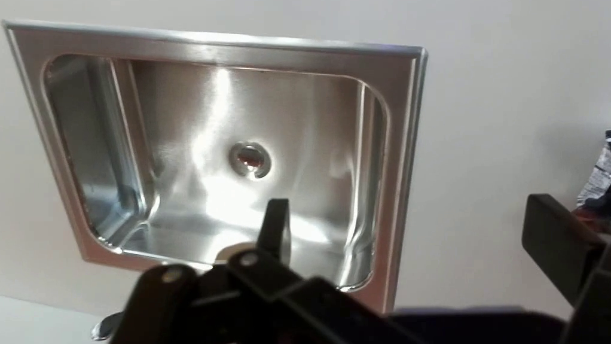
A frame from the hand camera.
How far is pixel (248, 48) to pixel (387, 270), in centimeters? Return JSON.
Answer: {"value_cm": 31.6}
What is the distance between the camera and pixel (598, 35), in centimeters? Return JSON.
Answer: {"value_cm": 36.2}
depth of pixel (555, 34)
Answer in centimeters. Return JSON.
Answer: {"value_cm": 37.0}
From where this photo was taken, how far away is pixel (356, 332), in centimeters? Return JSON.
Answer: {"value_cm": 8.0}
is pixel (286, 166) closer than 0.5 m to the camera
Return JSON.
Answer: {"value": false}
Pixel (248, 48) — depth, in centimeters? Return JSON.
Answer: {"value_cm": 44.9}
